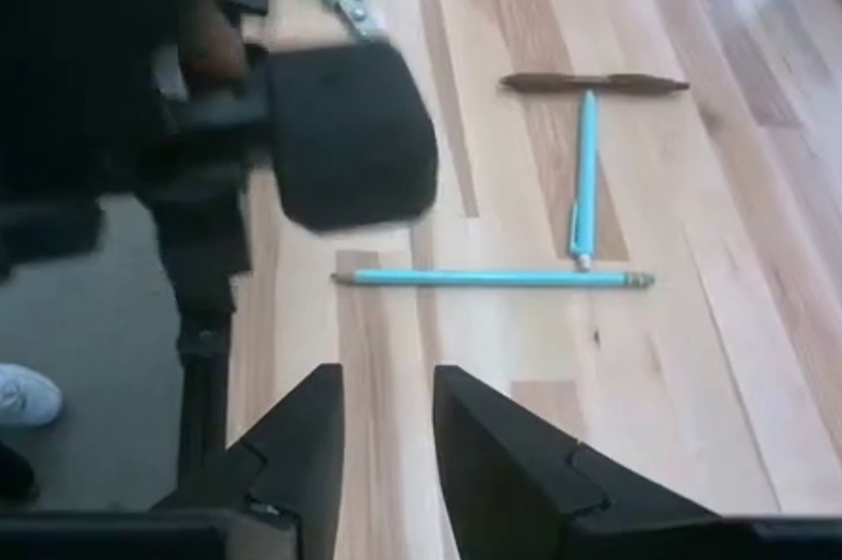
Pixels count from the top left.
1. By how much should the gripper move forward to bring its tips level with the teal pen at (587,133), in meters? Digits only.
0.310
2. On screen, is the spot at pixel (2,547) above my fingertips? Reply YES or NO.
NO
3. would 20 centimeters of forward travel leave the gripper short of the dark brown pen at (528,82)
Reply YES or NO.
YES
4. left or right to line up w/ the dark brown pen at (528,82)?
right
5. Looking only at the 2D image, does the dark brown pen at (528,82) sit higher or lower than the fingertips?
higher
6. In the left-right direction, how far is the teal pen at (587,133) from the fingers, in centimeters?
right by 15.5
